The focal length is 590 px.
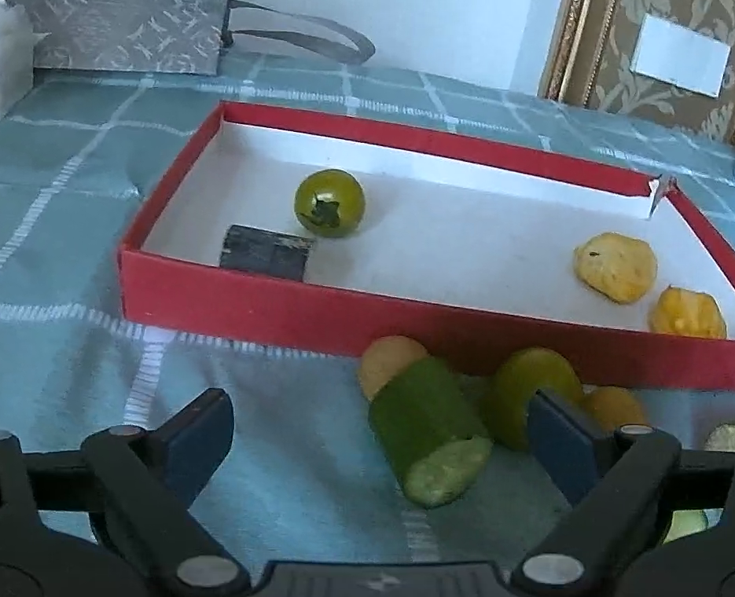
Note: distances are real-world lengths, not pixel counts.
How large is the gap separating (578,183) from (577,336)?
0.204m

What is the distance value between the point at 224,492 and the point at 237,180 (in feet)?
0.691

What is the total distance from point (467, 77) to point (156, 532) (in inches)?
33.63

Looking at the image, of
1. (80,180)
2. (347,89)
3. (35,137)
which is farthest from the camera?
(347,89)

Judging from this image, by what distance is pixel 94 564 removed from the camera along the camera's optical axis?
6.0 centimetres

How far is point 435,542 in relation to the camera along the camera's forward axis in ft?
0.549

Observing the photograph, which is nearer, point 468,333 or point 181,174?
point 468,333

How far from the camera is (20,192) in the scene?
28.5 cm

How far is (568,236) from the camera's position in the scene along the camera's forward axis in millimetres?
354

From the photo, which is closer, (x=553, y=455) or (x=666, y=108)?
(x=553, y=455)

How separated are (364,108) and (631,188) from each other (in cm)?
23.4

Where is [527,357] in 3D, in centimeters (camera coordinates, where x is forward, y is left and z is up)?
(20.2, -5.6, -2.1)

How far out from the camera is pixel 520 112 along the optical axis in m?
0.600

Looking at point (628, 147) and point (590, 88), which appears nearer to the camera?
point (628, 147)

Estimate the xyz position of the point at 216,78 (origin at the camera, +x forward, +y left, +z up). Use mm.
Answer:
(486, 136, 194)

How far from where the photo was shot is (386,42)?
30.73 inches

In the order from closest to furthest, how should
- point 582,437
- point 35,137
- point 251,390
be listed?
1. point 582,437
2. point 251,390
3. point 35,137

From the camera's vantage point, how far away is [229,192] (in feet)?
1.048

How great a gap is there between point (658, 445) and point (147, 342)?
0.603 ft

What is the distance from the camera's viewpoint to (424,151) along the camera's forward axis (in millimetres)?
376

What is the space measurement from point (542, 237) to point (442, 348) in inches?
6.09

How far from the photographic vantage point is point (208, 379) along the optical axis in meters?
0.208

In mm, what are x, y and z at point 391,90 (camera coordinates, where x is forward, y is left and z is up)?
(560, -24, 206)
